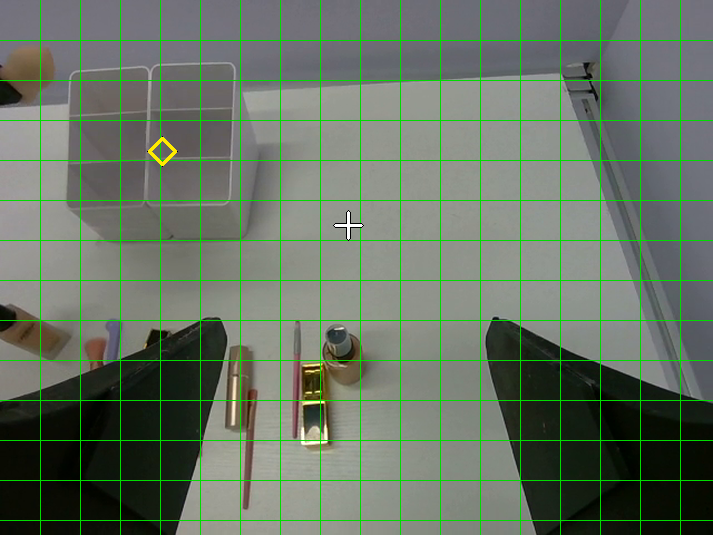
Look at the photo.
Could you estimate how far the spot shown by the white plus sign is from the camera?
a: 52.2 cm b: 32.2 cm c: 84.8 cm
a
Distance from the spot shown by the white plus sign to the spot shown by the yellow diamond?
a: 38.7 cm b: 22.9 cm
b
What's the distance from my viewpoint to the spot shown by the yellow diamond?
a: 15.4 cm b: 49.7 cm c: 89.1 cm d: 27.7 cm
b
